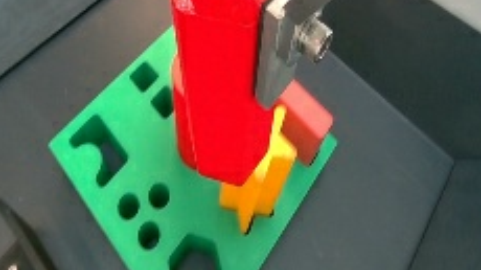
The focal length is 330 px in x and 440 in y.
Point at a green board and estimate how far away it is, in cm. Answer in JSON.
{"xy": [120, 153], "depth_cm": 38.7}
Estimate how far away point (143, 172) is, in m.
0.347
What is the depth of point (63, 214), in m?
0.375
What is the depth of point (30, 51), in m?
0.458
